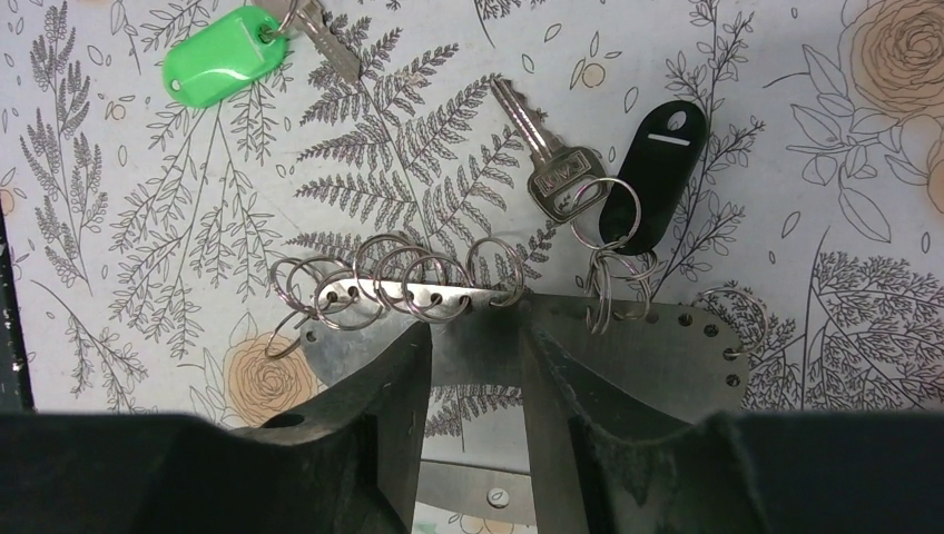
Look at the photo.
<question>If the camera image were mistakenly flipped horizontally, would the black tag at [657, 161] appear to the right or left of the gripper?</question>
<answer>Left</answer>
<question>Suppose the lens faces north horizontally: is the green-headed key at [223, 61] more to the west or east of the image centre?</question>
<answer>West</answer>
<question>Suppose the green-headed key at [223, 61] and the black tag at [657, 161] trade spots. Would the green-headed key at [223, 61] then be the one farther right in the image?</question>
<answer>Yes</answer>
